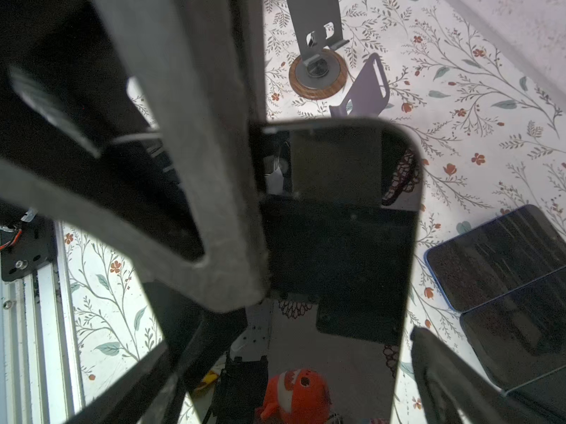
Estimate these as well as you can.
Question: How long is the black phone at <513, 249>, as best you can tell? No need to be exact.
Answer: approx. 6in

Question: I want to know how far the black phone at <513, 249> is from the camera. No need to be exact.
Answer: approx. 11in

